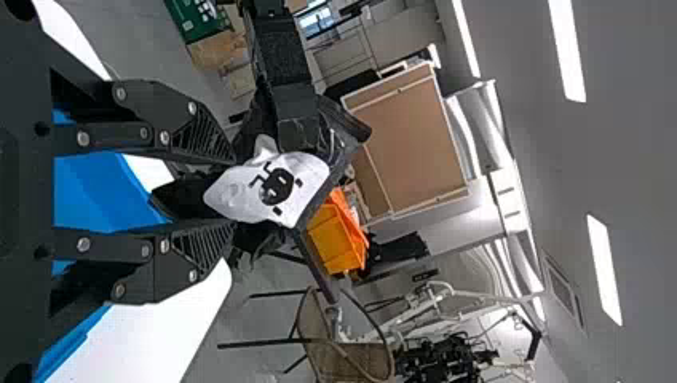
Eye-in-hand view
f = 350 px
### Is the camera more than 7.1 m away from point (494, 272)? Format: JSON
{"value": false}

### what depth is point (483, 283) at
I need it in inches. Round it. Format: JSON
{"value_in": 201}

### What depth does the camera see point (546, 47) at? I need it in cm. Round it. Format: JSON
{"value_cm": 304}

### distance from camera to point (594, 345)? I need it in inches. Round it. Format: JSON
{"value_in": 163}

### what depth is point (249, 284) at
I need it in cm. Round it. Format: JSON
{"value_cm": 231}

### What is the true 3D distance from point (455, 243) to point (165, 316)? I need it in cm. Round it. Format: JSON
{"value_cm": 490}

